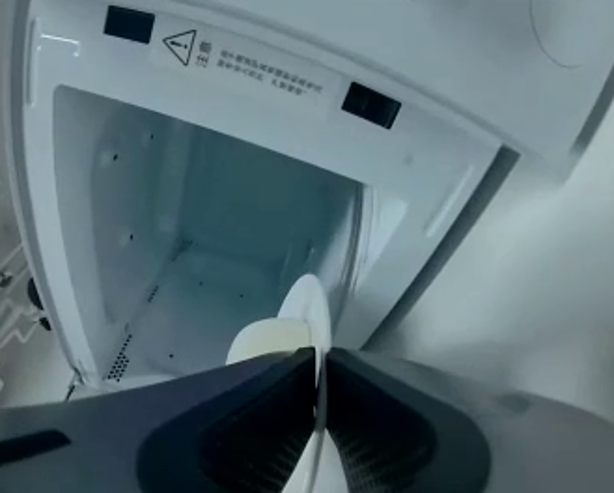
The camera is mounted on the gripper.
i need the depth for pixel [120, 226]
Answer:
roughly 0.254 m
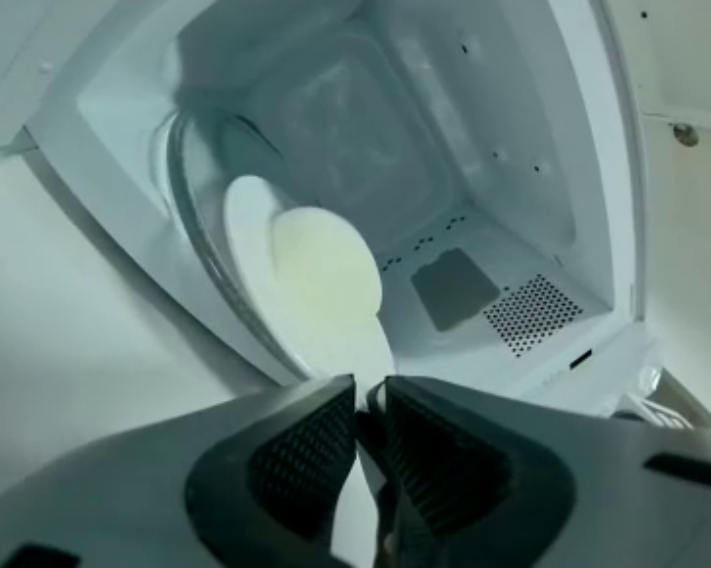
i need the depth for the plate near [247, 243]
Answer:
roughly 0.133 m
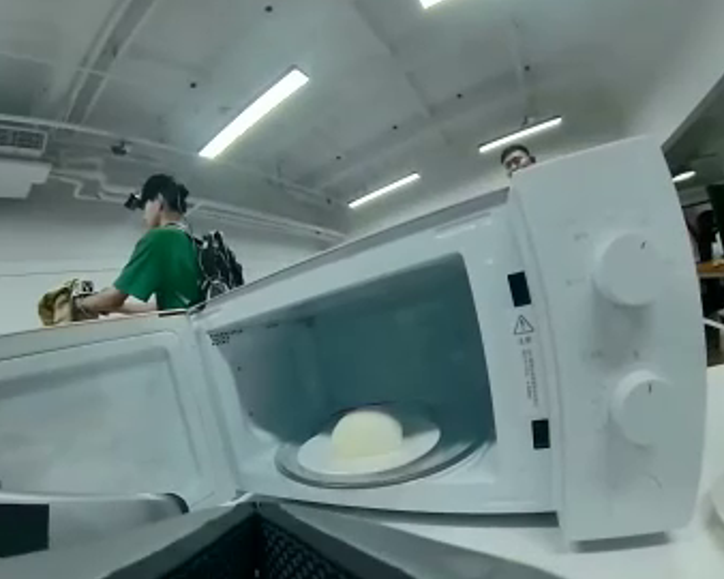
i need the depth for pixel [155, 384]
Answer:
roughly 0.274 m
